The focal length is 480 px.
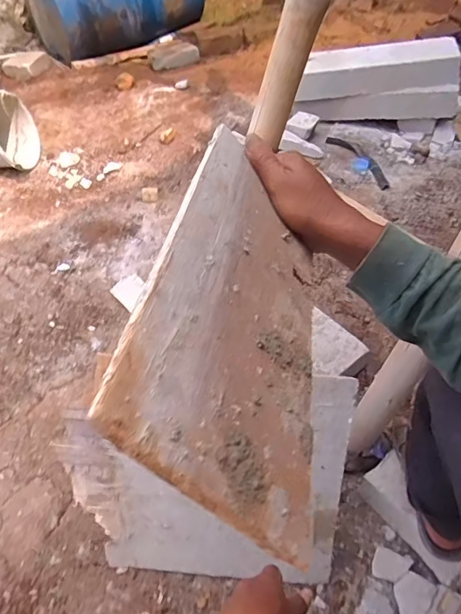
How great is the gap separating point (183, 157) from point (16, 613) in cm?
154.1

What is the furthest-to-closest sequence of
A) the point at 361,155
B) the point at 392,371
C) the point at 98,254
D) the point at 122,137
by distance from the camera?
the point at 122,137 → the point at 361,155 → the point at 98,254 → the point at 392,371

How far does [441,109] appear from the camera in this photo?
5.940 ft

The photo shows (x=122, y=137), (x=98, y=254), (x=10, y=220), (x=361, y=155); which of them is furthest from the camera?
(x=122, y=137)

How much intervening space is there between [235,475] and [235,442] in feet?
0.054

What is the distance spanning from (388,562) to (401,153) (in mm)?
1469

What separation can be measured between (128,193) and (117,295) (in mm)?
571

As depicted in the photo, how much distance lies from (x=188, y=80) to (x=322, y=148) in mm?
1048

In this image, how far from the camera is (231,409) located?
0.249 metres

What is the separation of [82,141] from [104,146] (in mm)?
90

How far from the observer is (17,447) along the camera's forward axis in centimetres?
103.0

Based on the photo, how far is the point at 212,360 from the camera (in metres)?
0.256

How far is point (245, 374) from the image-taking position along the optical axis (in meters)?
0.275

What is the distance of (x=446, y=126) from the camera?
6.052ft

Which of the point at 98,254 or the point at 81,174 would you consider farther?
the point at 81,174

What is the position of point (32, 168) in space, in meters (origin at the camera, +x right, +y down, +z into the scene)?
(-0.765, -0.536, 1.846)

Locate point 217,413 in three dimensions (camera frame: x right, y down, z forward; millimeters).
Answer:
(-6, 53, 238)

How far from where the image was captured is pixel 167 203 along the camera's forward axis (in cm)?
160.0

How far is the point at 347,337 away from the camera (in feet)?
3.573

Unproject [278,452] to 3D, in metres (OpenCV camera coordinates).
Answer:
(0.027, 0.081, 0.267)

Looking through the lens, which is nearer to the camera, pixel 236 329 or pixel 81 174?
pixel 236 329

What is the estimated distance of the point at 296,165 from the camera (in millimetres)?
427
